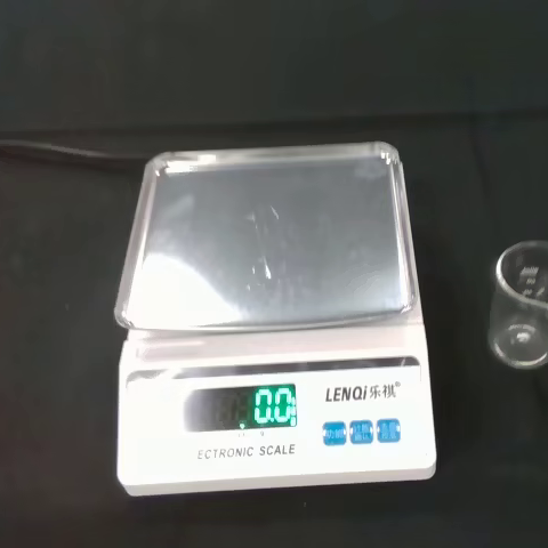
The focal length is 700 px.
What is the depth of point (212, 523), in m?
0.414
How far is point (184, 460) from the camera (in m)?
0.412
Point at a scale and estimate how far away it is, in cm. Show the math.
Position in the image: (276, 371)
Edges: (123, 326), (420, 308)
Apparent size = √((420 − 123)² + (326 − 308)²) = 298 px
Real size ≈ 18.3 cm
Depth = focal length × real size ÷ apparent size = 700 × 18.3 ÷ 298 = 43.0 cm
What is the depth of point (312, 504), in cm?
41.9
